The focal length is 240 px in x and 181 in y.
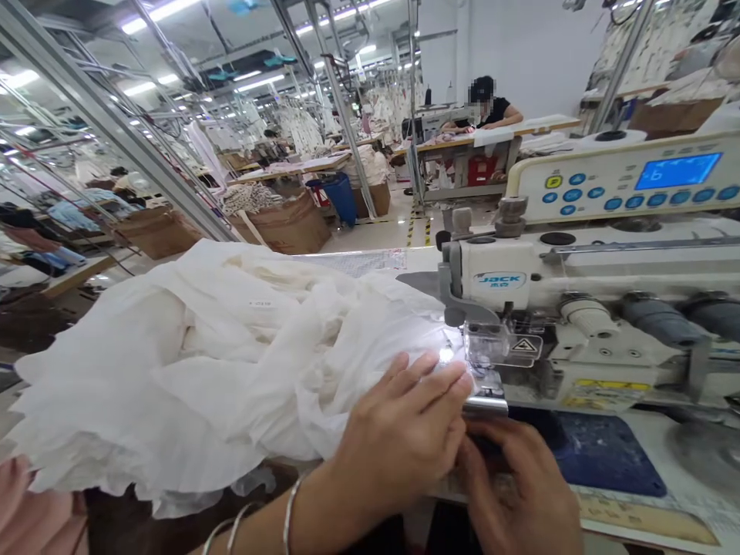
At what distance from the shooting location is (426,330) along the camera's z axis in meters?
0.254

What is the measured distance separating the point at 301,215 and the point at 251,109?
3.849 metres

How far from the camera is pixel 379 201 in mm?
2463

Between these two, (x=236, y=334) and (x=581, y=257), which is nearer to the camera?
(x=581, y=257)

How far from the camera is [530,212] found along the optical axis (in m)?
0.202

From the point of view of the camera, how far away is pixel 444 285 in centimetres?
17.6

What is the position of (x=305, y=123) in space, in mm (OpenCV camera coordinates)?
(-943, -2991, 3508)

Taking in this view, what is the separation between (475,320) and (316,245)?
6.334 feet

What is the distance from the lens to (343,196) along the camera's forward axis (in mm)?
2008

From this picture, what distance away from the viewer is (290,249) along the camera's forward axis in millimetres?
1913

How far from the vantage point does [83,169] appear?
3739mm

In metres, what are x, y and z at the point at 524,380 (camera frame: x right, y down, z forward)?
(0.149, 0.131, 0.233)

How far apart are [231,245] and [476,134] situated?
1967 millimetres

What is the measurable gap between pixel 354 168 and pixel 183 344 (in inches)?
83.90

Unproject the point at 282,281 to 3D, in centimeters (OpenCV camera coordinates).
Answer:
(-17.9, 1.1, 49.2)

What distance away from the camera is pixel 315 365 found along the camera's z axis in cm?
27.7

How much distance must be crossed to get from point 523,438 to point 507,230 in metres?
0.212

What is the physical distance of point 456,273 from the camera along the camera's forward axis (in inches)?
6.93

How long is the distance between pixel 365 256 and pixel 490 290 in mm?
475
